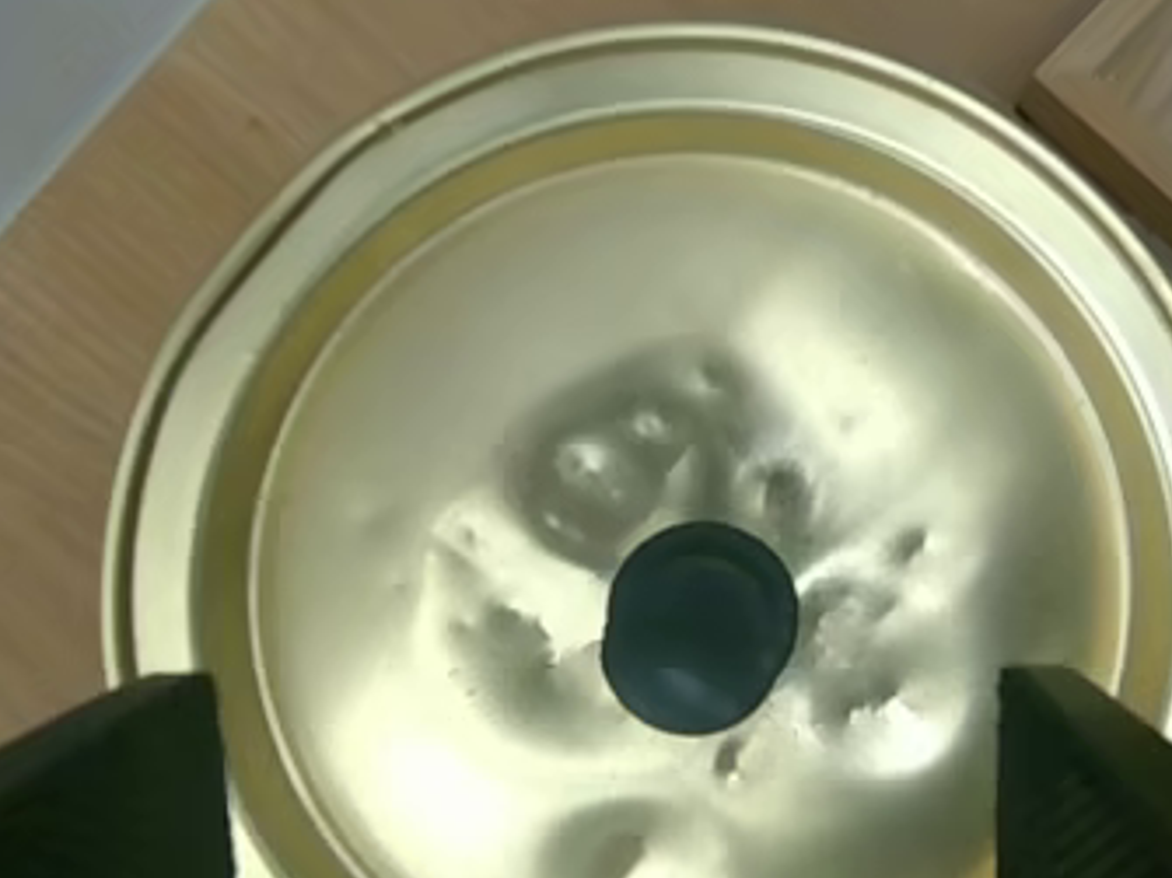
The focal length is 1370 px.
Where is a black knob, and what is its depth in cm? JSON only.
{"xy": [701, 617], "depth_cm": 18.5}
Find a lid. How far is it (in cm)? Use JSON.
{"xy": [613, 473], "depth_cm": 20.5}
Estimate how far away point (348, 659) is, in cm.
20.7
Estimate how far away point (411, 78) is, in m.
0.297
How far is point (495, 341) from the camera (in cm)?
20.5
